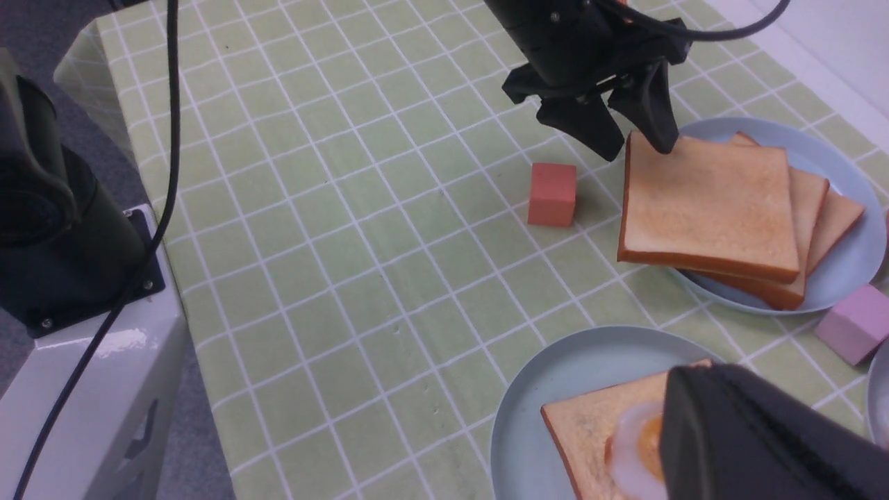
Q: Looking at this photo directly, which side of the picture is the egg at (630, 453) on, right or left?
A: right
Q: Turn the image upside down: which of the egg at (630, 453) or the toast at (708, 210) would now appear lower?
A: the toast
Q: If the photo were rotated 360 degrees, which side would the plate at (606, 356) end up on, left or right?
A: right
